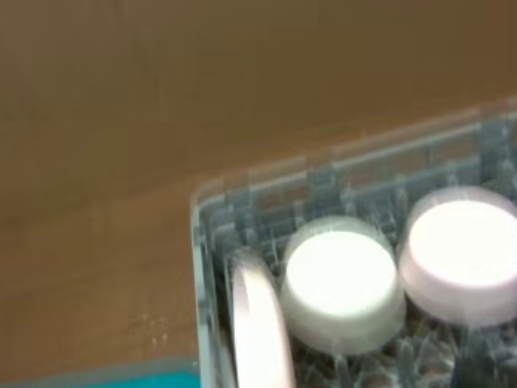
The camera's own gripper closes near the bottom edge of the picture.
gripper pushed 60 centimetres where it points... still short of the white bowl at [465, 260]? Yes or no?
no
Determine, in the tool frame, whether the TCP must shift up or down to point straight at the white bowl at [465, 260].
down
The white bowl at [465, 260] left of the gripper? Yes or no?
no
